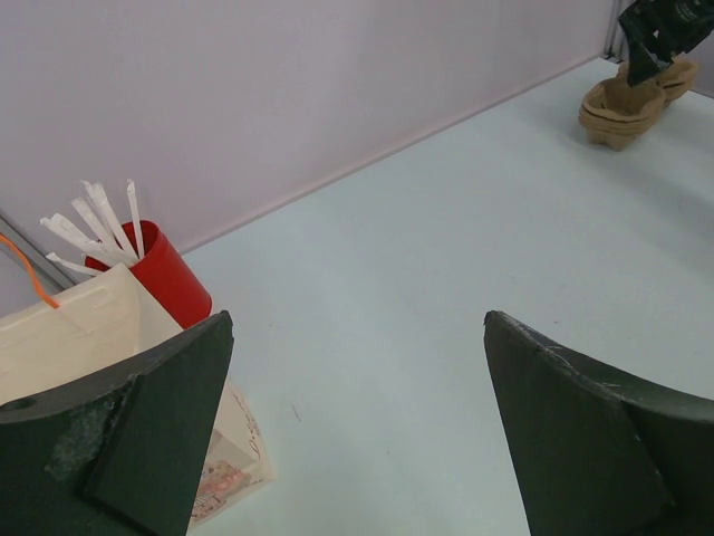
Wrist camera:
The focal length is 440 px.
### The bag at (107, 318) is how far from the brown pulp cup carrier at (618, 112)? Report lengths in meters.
Around 0.796 m

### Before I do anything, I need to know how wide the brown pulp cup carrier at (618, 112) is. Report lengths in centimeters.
Around 12.4 cm

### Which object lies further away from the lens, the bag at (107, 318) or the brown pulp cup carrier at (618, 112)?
The brown pulp cup carrier

